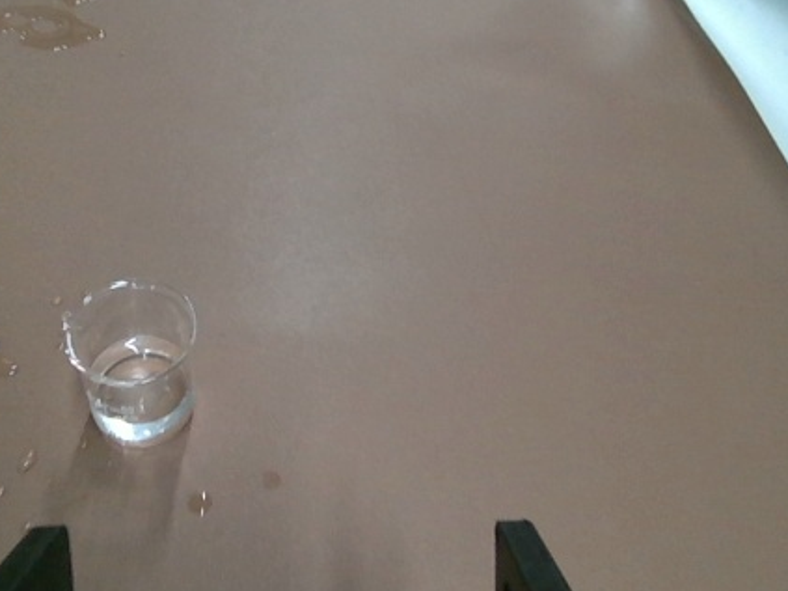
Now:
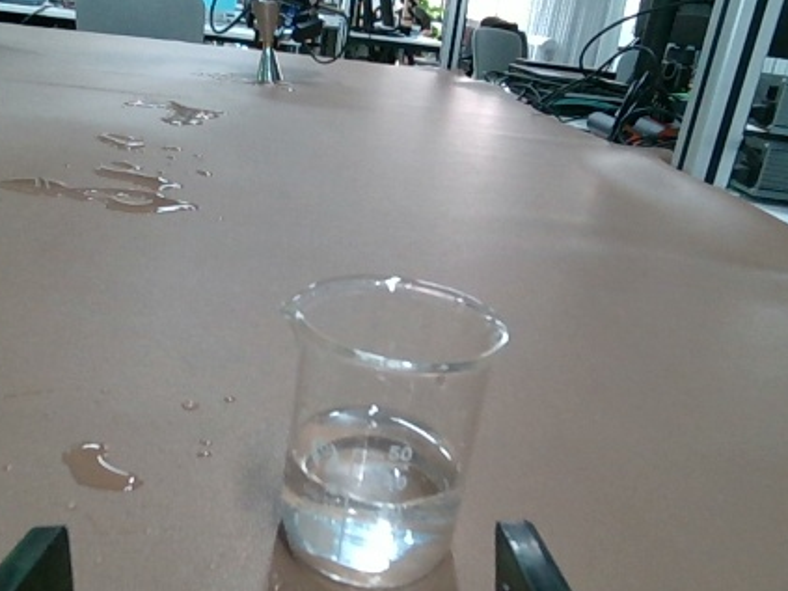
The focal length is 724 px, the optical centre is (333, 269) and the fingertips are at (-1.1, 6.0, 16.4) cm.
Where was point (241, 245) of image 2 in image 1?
[136, 95]
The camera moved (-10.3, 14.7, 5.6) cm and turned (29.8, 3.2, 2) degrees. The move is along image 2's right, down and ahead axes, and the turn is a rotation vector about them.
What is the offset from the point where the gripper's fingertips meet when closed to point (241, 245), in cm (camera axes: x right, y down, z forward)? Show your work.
Same point in image 1: (136, 95)
Lens distortion: small
Corrected for the turn = (136, 95) rotated by (-29.8, -3.2, -2) degrees = (88, 489)
Disparity in y = 489 - 245 = 244 px
Pixels from centre = 489 - 269 = 220 px
Depth = (focal length * move down - pixels from centre * move ahead) / disparity = (724 * 14.7 - 220 * 5.6) / 244 = (10642.8 - 1232) / 244 = 9410.8 / 244 = 38.6 cm
Right of the camera = (x - centre x) * depth / focal length = (241 - 333) * 38.6 / 724 = -4.9 cm
Down from the camera = (y - centre y) * depth / focal length = (245 - 269) * 38.6 / 724 = -1.3 cm
From the fingertips = (right, down, depth) - fingertips = (-4.9, -1.3, 38.6) - (-1.1, 6.0, 16.4) = (-3.8, -7.3, 22.2) cm
Between the fingers? no
